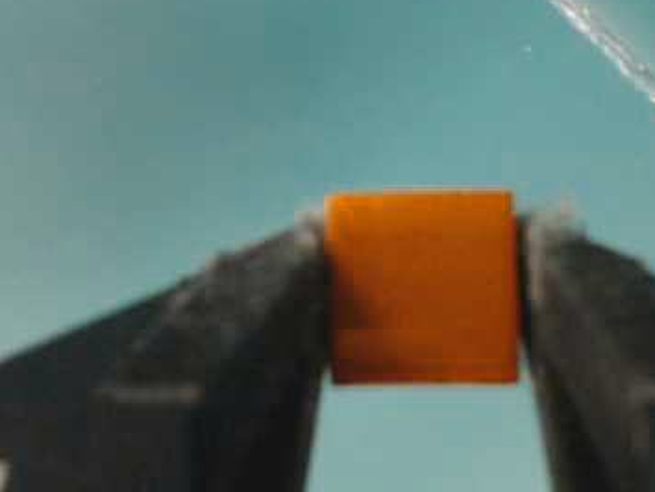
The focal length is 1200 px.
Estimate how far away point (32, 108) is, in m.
0.31
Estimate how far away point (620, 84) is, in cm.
30.9
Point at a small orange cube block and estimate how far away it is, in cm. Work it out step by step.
Pixel: (420, 285)
Endpoints: (420, 192), (427, 384)
Apparent span = √((427 − 420)² + (384 − 192)²) = 192 px
True span ≈ 2.2 cm
Depth = focal length × true span / apparent span = 1200 × 2.2 / 192 = 13.8 cm
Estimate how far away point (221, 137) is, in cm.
31.1
